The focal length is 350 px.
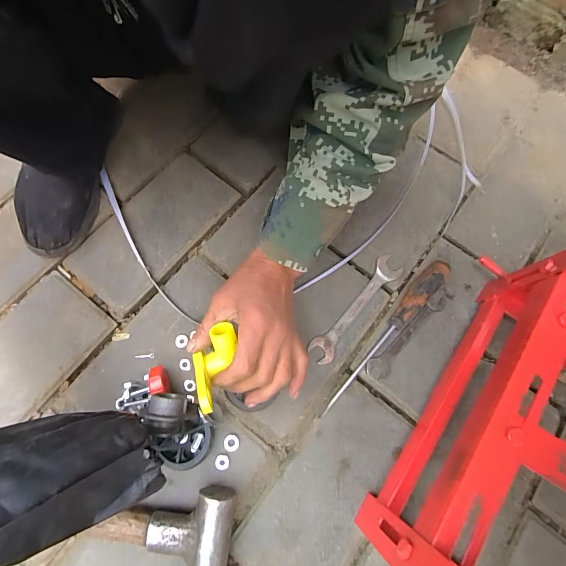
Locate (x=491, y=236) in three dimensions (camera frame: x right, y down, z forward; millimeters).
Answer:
(305, -69, 537)

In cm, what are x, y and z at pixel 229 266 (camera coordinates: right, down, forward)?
(-7.4, -2.2, 48.1)

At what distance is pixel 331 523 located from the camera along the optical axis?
0.40m

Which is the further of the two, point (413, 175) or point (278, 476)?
point (413, 175)

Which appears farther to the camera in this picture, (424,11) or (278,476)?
(278,476)

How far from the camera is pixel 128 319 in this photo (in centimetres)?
45.5

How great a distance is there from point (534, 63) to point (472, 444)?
69.7cm

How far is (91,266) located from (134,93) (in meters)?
0.30

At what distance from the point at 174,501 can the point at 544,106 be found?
0.84 m

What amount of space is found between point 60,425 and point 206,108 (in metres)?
0.49

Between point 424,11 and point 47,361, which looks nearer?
point 424,11

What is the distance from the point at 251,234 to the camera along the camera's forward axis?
500 mm

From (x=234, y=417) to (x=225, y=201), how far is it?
29.1cm

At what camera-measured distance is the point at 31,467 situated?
238mm

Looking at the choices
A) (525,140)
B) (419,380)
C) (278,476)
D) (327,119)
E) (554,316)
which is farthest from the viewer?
(525,140)

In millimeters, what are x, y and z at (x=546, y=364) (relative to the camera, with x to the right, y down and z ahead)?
(239, 73, 337)

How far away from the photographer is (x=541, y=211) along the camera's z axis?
0.56 meters

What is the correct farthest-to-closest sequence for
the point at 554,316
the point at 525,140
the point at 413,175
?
the point at 525,140
the point at 413,175
the point at 554,316

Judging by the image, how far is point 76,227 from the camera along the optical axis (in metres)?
0.45

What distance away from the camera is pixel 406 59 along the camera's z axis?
292mm

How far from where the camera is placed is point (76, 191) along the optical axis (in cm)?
44.2

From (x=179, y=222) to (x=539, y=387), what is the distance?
1.454ft

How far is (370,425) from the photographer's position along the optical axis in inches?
17.23
